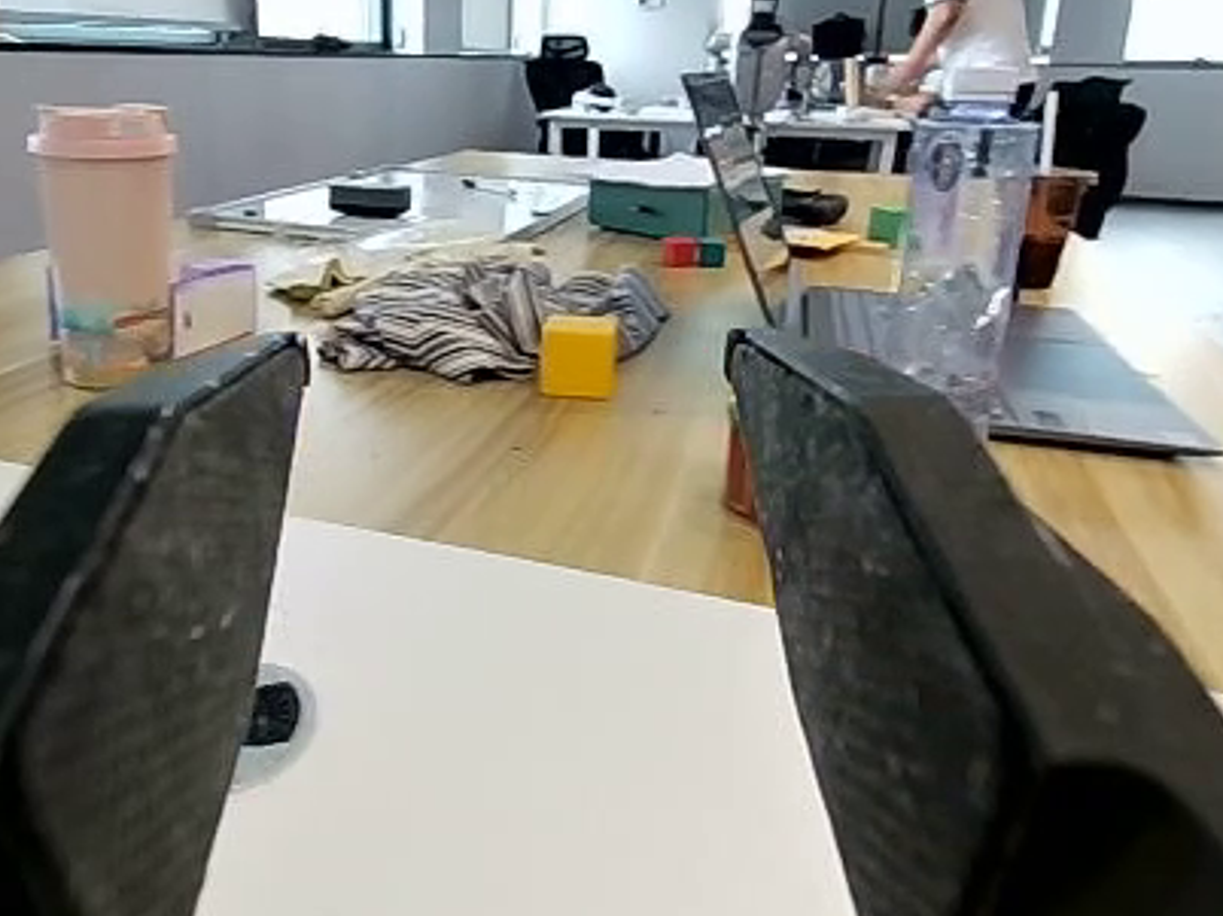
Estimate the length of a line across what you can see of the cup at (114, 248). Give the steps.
Physical size ≈ 7.4 cm
Edge pixels: (50, 248), (168, 248)
Apparent size = 168 - 50 = 118 px
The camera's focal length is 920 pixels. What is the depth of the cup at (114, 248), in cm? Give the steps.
Distance from the camera = focal length × physical size / apparent size = 920 × 7.4 / 118 = 57.7 cm
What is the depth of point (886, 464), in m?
0.066
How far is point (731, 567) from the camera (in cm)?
42.2
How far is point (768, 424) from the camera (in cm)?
8.9
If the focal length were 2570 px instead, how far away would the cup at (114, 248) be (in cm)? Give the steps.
Distance from the camera = focal length × physical size / apparent size = 2570 × 7.4 / 118 = 161.2 cm
